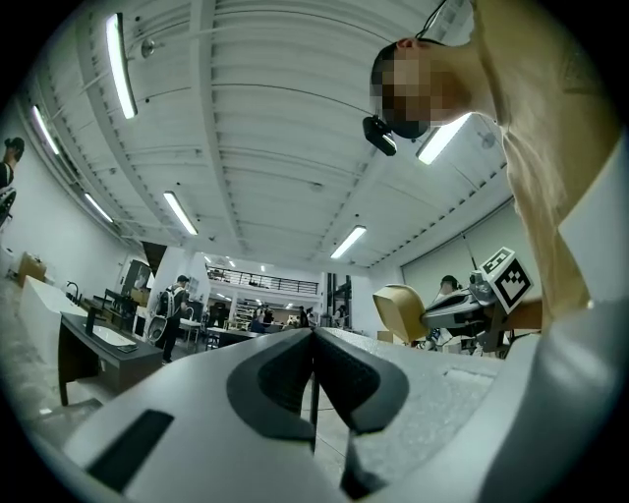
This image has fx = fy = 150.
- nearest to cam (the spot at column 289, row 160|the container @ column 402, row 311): the container @ column 402, row 311
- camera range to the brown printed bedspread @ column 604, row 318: not in this picture
